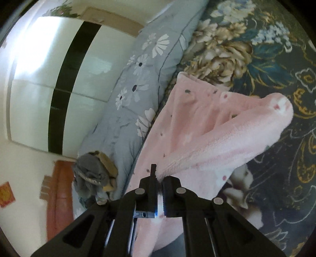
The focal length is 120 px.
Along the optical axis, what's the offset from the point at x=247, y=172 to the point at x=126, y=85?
About 62.0 centimeters further away.
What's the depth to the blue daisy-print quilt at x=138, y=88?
Roughly 47.3 centimeters.
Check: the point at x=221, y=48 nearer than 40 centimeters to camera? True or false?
true
